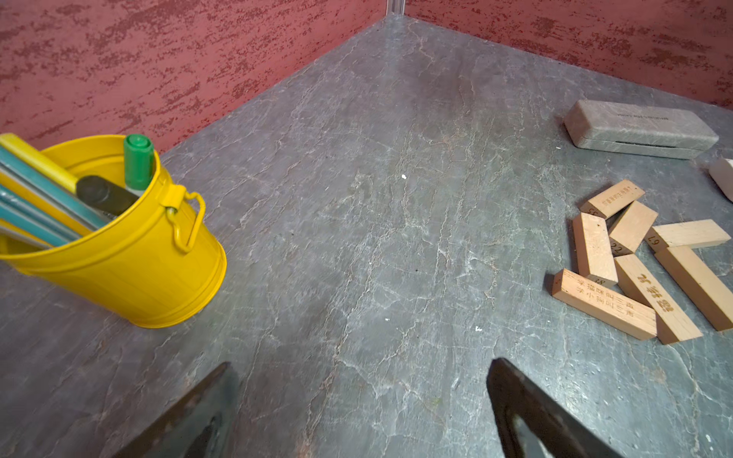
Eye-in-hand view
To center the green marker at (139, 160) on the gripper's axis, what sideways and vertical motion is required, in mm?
The gripper should go 140 mm left and 51 mm up.

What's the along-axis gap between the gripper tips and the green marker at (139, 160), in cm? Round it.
10 cm more.

